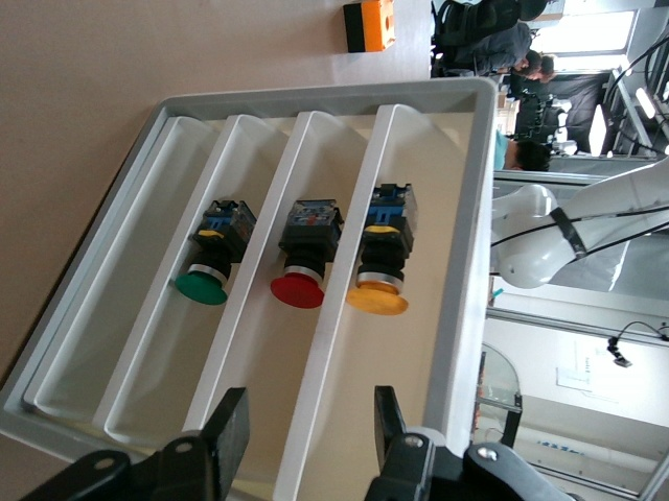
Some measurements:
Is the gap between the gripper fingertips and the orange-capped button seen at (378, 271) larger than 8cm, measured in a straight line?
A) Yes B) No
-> A
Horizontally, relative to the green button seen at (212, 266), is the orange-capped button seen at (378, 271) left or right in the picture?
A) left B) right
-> B
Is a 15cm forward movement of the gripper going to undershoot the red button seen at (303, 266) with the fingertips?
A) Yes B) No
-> B
